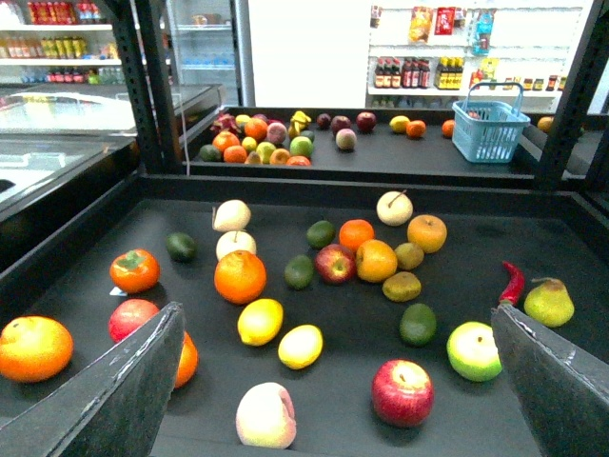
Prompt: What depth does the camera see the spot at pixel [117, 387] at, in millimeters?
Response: 70 mm

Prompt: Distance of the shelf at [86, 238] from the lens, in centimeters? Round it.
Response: 86 cm

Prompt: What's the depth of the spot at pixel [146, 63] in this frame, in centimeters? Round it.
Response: 100 cm

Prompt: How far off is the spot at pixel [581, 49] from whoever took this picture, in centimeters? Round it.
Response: 89 cm

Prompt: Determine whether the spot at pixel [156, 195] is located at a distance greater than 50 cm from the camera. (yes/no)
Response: Yes

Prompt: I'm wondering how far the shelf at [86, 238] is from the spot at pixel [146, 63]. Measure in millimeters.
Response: 493 mm

